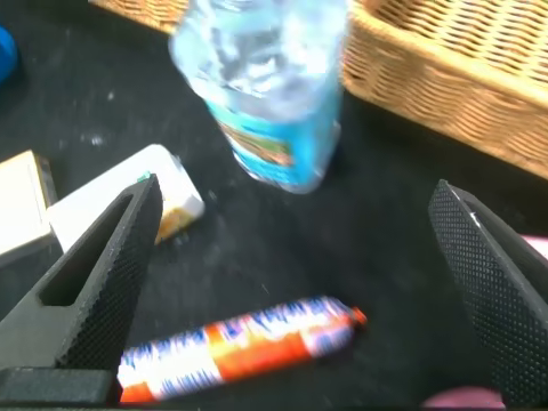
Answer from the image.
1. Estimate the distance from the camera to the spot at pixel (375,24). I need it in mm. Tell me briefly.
Estimated at 187 mm.
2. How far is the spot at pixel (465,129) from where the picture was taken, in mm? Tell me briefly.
About 218 mm from the camera.
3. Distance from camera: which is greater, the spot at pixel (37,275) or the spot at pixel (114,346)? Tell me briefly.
the spot at pixel (37,275)
